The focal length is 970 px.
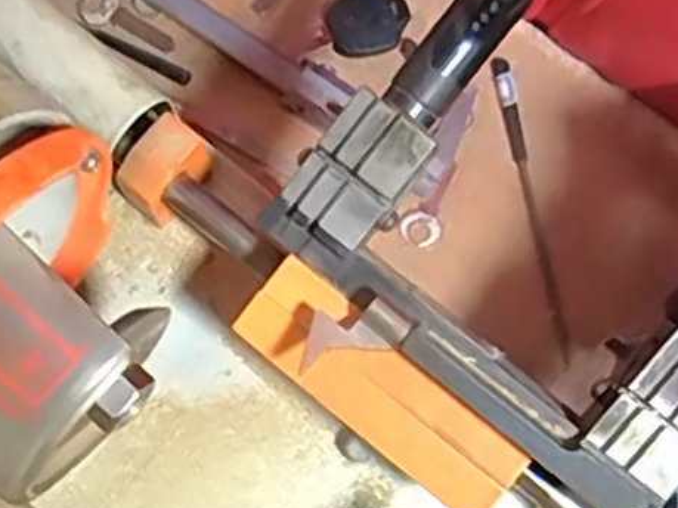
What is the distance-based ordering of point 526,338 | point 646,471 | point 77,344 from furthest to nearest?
point 526,338, point 646,471, point 77,344

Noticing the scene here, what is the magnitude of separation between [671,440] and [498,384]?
0.171 ft

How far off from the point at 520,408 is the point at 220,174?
151 millimetres

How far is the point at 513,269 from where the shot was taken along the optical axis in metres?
0.426

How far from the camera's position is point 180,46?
1.448ft

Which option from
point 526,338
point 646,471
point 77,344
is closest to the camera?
point 77,344

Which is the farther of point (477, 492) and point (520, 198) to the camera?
point (520, 198)

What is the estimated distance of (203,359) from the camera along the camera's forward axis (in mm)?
366

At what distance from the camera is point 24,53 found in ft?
1.073

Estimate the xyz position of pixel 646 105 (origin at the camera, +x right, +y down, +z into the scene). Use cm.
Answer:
(13.7, -6.6, 44.1)

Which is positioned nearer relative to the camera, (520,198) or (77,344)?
(77,344)

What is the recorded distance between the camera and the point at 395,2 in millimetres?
443

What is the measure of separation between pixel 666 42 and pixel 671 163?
97 millimetres

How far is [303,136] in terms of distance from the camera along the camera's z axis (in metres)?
0.434

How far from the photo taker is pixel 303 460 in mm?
359

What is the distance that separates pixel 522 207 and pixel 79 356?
23.6 cm

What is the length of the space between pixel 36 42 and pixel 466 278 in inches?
8.03

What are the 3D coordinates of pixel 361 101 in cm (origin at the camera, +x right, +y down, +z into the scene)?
(0.7, -4.8, 30.3)

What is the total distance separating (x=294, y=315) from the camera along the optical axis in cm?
31.3

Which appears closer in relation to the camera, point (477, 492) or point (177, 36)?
point (477, 492)

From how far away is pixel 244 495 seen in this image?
0.357m

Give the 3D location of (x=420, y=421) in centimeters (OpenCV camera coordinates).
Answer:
(2.5, 5.2, 30.6)

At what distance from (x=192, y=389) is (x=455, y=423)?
0.108m
